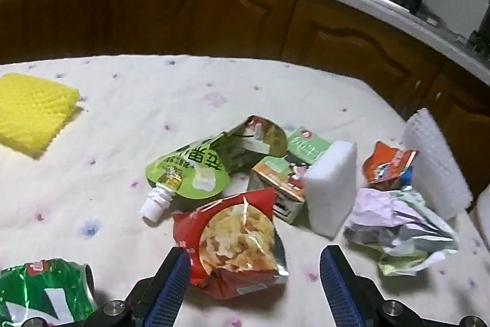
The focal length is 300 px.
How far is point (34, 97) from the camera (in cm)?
24.5
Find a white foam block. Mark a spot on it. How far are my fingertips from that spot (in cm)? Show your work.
Where the fingertips would meet: at (251, 254), depth ≈ 13.1 cm
White foam block: at (331, 179), depth ≈ 20.4 cm
Forward = object depth - fingertip depth = 20.4 - 13.1 = 7.3 cm
Right of the fingertips ≈ 5.7 cm
Down from the fingertips ≈ -3.4 cm
Straight-line distance = √(forward² + right² + down²) = √(7.3² + 5.7² + (-3.4)²) = 9.9 cm
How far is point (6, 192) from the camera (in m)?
0.184
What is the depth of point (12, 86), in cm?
24.4
